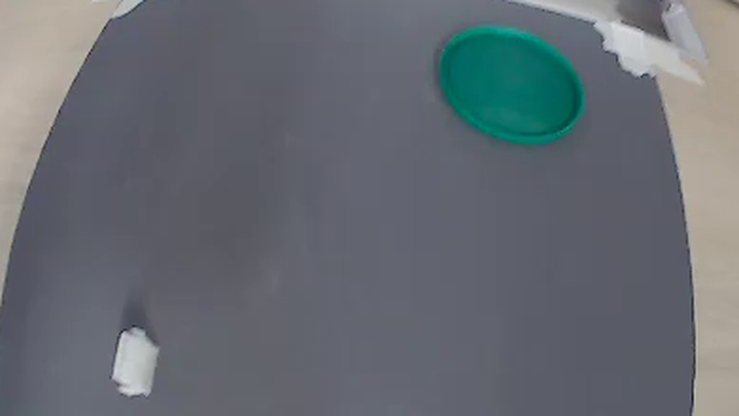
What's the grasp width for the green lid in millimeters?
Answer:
88
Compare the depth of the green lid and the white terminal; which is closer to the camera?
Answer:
white terminal
